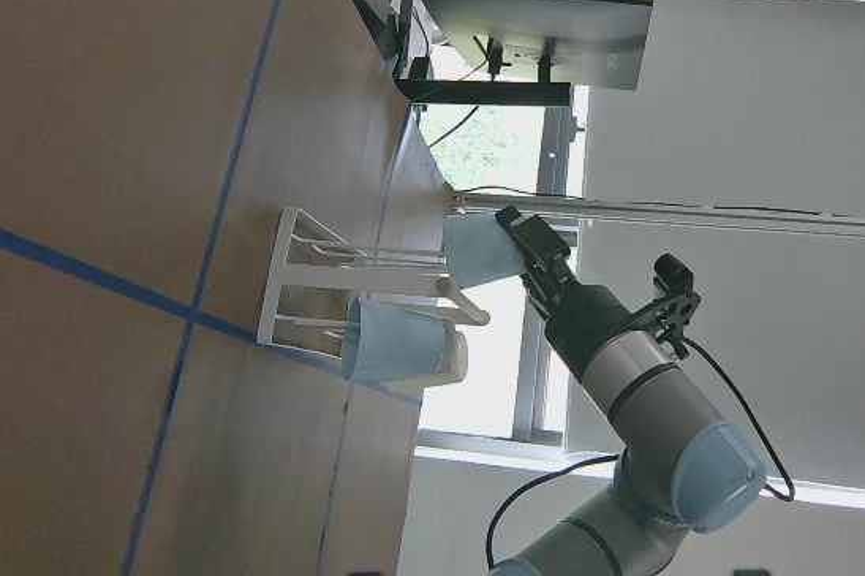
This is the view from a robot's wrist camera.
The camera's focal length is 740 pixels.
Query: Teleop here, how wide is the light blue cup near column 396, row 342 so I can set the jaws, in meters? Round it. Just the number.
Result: 0.07
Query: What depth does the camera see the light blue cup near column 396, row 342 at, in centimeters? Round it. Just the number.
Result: 67
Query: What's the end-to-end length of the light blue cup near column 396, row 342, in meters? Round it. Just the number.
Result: 0.10
